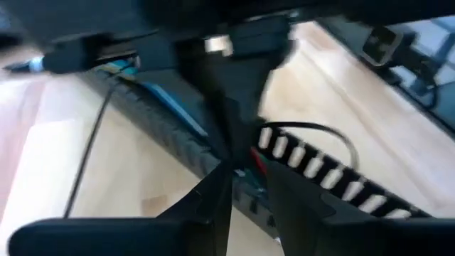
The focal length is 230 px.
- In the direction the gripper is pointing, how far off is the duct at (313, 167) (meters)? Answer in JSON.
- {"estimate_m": 0.037}
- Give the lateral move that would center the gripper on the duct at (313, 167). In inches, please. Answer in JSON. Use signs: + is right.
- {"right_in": 1.7}
